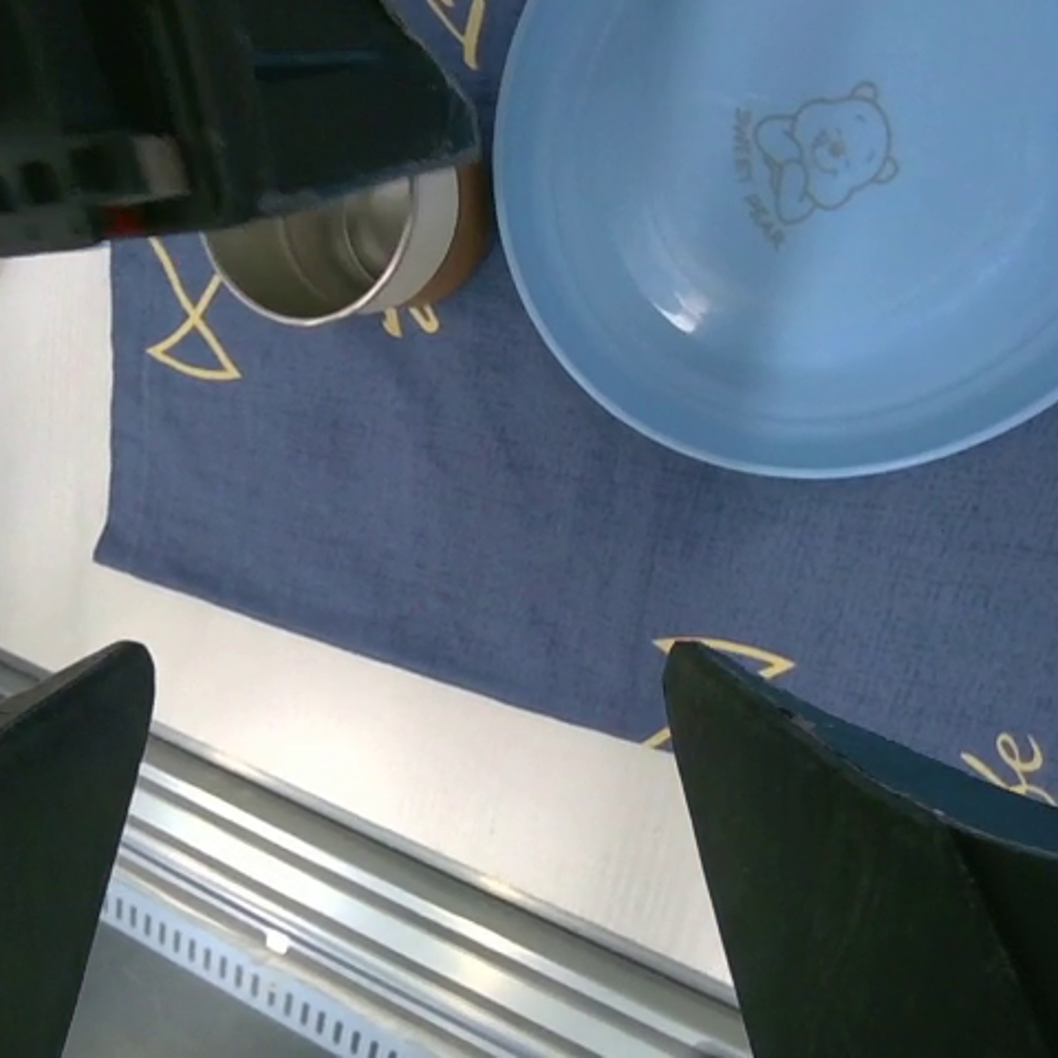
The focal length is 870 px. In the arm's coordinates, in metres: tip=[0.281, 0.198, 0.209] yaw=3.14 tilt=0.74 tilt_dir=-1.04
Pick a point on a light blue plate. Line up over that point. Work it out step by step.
Light blue plate: at (816, 236)
Where the gripper would land: (629, 473)
Gap right in the picture ≈ 0.055 m
Gap up in the picture ≈ 0.082 m
Picture right, in the arm's axes = (cos(yaw), sin(yaw)) = (cos(3.14), sin(3.14)) = (-1.000, 0.002)
Picture up, in the arm's axes = (-sin(yaw), cos(yaw)) = (-0.002, -1.000)
Move = gap right × picture right + gap up × picture up = 0.055 × (-1.000, 0.002) + 0.082 × (-0.002, -1.000) = (-0.055, -0.082) m
Goal = tip + move = (0.281, 0.198) + (-0.055, -0.082) = (0.226, 0.116) m
Length of the move = √((-0.055)² + (-0.082)²) = 0.099 m
Already lined up (within 0.02 m)? 0.099 ≥ 0.02, so no
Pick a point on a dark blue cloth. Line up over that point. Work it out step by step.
Dark blue cloth: at (419, 501)
Where the gripper would land: (629, 473)
Gap right in the picture ≈ -0.086 m
Gap up in the picture ≈ -0.019 m
Picture right, in the arm's axes = (cos(yaw), sin(yaw)) = (cos(3.14), sin(3.14)) = (-1.000, 0.002)
Picture up, in the arm's axes = (-sin(yaw), cos(yaw)) = (-0.002, -1.000)
Move = gap right × picture right + gap up × picture up = -0.086 × (-1.000, 0.002) + (-0.019) × (-0.002, -1.000) = (0.086, 0.019) m
Goal = tip + move = (0.281, 0.198) + (0.086, 0.019) = (0.367, 0.217) m
Length of the move = √(0.086² + 0.019²) = 0.088 m
Already lined up (within 0.02 m)? 0.088 ≥ 0.02, so no
